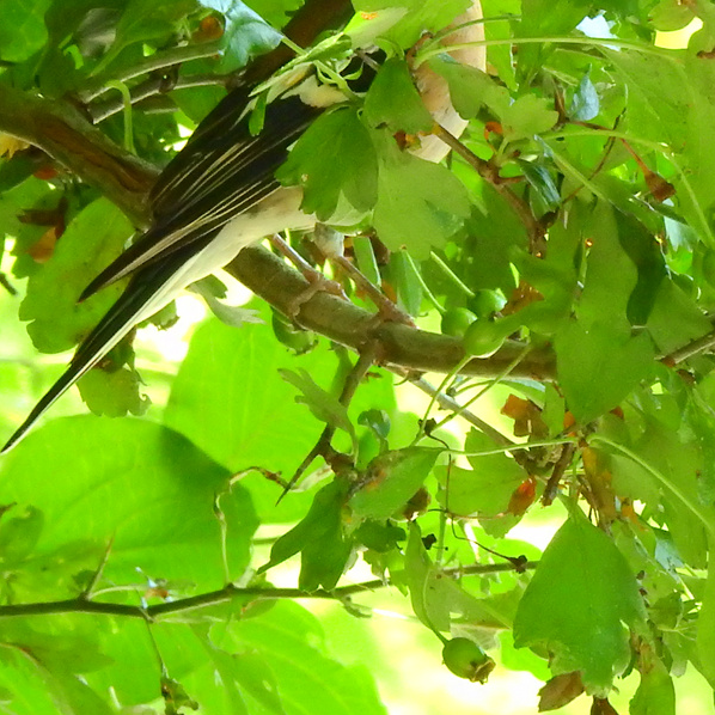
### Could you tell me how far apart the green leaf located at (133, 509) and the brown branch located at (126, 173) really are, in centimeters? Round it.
From the green leaf located at (133, 509) to the brown branch located at (126, 173) it is 11 cm.

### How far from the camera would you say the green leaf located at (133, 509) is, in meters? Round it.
Looking through the camera, the green leaf located at (133, 509) is about 0.49 m away.

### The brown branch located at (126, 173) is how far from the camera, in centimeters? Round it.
Looking through the camera, the brown branch located at (126, 173) is about 41 cm away.

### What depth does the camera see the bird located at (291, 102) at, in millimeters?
Looking through the camera, the bird located at (291, 102) is about 461 mm away.

